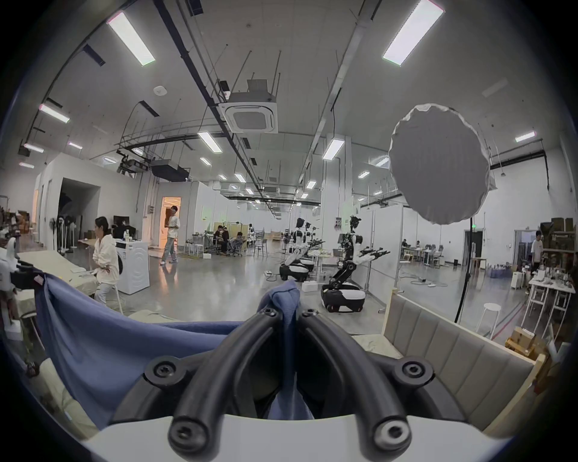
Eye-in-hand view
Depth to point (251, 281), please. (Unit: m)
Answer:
Approximately 3.849 m.
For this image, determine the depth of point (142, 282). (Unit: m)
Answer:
Approximately 2.163 m.
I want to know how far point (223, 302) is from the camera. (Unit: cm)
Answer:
Approximately 256.2 cm.
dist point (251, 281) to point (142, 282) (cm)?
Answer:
Approximately 238.0 cm.
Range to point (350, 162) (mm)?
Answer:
Approximately 6249 mm.
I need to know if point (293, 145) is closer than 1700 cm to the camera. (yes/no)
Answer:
Yes.
